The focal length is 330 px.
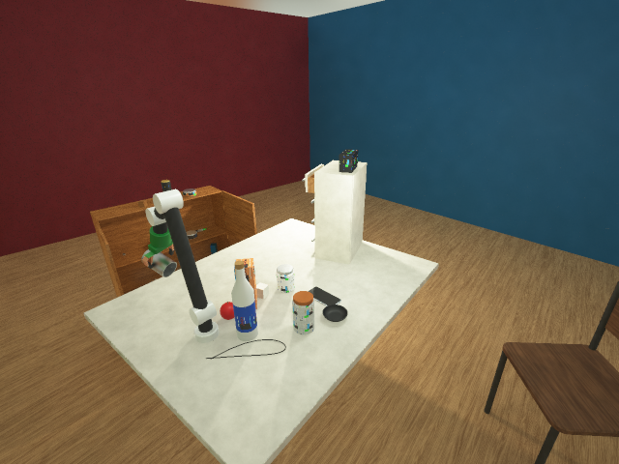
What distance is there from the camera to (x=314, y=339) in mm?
1160

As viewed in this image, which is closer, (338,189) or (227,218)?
(338,189)

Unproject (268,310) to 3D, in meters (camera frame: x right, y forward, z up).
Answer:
(-0.166, 1.312, -0.318)

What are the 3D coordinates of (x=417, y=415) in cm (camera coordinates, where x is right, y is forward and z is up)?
(56.9, 171.4, -96.6)

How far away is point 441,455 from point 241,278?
1312mm

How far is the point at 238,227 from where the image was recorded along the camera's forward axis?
2.210 meters

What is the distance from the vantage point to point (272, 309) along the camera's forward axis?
1318 millimetres

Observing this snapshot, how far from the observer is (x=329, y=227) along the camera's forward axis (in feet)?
5.227

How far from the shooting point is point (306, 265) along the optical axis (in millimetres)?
1634

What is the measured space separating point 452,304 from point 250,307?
1.979m

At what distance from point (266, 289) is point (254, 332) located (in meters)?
0.252

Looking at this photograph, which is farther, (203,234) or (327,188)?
(203,234)

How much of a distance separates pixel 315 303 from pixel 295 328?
196 millimetres

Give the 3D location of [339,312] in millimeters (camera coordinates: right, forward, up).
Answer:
(121, 1287, -320)

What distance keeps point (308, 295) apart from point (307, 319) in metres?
0.084

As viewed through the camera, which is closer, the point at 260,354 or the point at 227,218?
the point at 260,354

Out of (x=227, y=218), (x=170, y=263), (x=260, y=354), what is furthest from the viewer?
(x=227, y=218)

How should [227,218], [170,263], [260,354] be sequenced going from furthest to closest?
[227,218]
[170,263]
[260,354]

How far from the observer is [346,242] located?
1589 mm

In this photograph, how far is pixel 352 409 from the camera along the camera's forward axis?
1750mm

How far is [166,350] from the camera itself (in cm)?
112.5

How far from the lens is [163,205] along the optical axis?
1.008m

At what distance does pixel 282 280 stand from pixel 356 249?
1.686 ft
